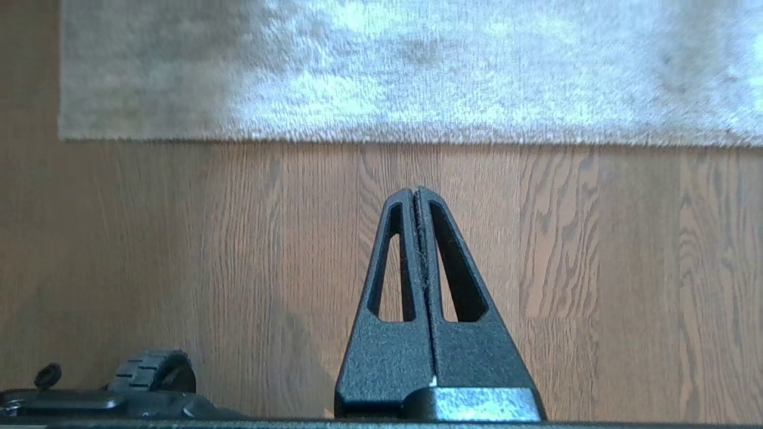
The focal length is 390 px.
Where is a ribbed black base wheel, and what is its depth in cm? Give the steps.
Location: (157, 370)
Edge pixels: (118, 369), (192, 371)
Apparent size = sqrt((192 - 118)**2 + (371 - 369)**2) = 74 px
Real size ~ 9.7 cm
Depth = focal length * real size / apparent size = 390 * 9.7 / 74 = 51.1 cm
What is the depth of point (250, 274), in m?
0.606
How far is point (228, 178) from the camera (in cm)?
60.8
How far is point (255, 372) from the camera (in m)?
0.602
